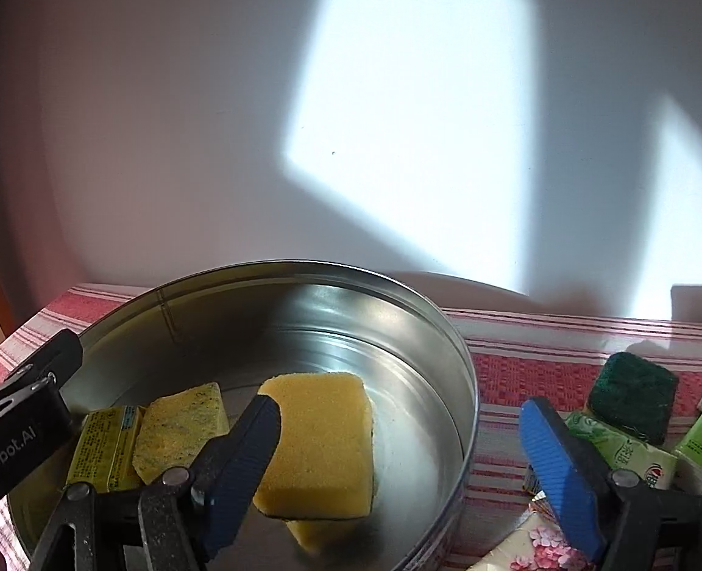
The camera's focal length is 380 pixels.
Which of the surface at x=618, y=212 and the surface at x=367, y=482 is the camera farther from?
surface at x=618, y=212
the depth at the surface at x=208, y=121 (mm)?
332
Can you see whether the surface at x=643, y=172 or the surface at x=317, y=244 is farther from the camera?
surface at x=317, y=244
